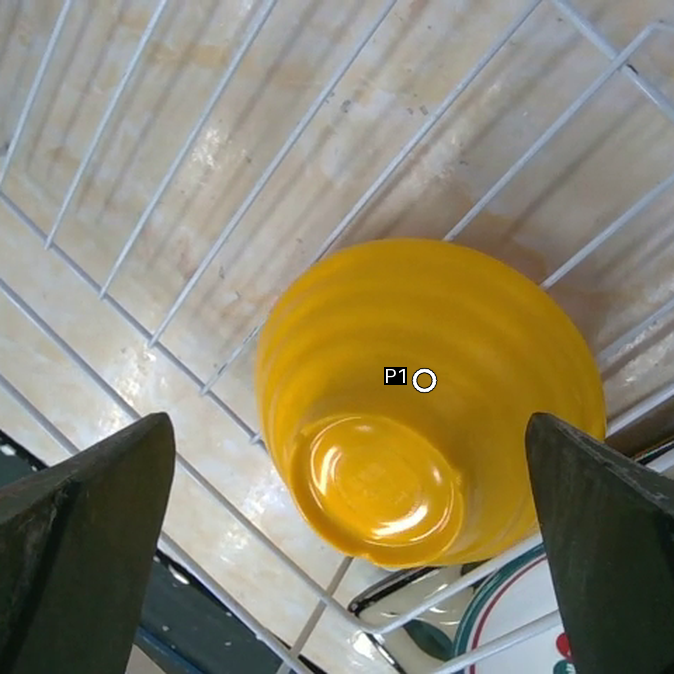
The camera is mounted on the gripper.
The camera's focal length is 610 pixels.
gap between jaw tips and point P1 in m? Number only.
0.030

